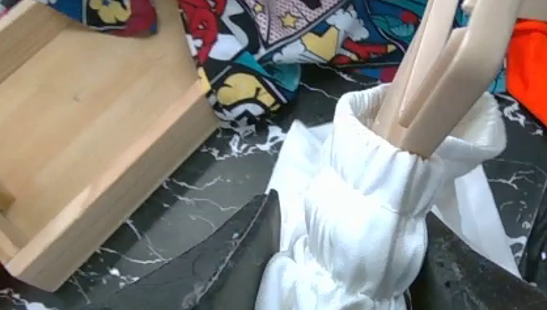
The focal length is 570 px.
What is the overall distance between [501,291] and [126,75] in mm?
548

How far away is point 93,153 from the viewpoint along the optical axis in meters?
0.554

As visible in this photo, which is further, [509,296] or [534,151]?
[534,151]

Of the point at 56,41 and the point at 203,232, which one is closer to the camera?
the point at 203,232

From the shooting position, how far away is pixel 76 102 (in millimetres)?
585

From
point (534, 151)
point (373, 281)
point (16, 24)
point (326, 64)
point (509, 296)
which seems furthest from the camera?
point (16, 24)

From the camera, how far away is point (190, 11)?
521 millimetres

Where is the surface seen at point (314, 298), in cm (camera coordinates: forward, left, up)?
(10.5, -0.8, -2.7)

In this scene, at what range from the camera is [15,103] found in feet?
1.966

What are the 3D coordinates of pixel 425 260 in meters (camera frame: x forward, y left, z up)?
(0.103, -0.029, -0.020)

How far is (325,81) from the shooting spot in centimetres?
54.4

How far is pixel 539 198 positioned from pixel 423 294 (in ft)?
1.305

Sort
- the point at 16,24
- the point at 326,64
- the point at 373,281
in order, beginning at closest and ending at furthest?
1. the point at 373,281
2. the point at 326,64
3. the point at 16,24

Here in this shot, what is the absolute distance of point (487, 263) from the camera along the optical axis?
9.4 centimetres

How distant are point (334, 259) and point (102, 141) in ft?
1.592

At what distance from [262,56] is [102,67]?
187mm

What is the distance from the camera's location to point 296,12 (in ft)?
1.719

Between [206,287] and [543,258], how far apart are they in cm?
41.7

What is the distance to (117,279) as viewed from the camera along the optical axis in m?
0.500

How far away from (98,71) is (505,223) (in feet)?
1.381

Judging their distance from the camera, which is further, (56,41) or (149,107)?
(56,41)

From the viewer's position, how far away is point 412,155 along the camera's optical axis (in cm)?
10.0

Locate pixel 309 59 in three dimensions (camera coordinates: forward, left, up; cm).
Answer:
(51.5, -3.5, 8.7)
